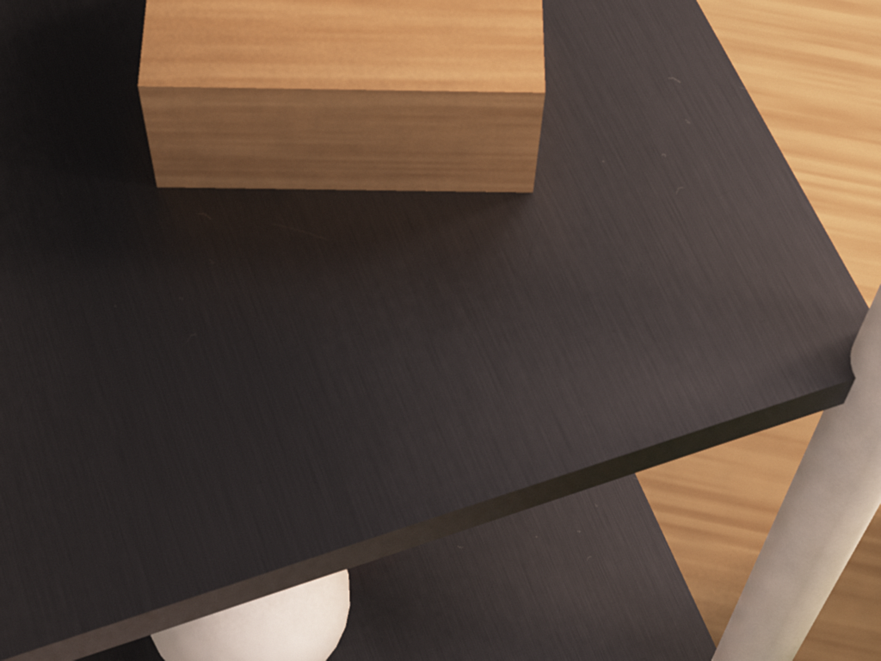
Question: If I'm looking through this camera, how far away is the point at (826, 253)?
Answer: 37.7 centimeters

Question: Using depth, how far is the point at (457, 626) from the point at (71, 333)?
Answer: 21.4 centimeters

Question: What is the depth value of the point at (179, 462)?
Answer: 35.0 centimeters

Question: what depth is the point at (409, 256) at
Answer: 37.4 centimeters

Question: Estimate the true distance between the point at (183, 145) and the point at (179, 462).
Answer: 6.5 centimeters

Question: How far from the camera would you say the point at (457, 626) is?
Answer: 54.3 centimeters

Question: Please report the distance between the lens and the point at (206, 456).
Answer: 35.1 centimeters

